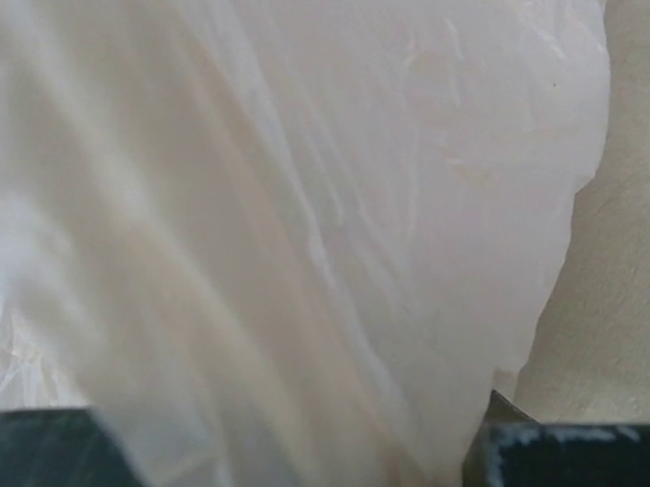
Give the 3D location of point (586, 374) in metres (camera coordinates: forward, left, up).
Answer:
(0.205, -0.091, -0.046)

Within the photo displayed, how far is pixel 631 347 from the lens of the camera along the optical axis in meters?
0.197

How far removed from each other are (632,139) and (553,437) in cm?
19.4

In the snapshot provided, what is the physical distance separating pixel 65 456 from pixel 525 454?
24 millimetres

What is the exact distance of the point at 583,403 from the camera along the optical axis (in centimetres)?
20.5

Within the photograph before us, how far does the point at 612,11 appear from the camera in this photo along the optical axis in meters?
0.199

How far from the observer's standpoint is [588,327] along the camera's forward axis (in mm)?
204

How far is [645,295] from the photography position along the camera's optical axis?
0.194 meters

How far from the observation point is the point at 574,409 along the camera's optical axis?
20.6 centimetres

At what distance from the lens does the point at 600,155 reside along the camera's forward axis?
7.84 inches

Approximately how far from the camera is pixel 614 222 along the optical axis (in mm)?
199

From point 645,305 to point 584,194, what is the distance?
43 mm

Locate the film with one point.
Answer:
(226, 155)

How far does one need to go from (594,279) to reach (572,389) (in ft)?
0.130

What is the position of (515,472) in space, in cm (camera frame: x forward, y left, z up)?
(3.1, -1.0, -1.2)
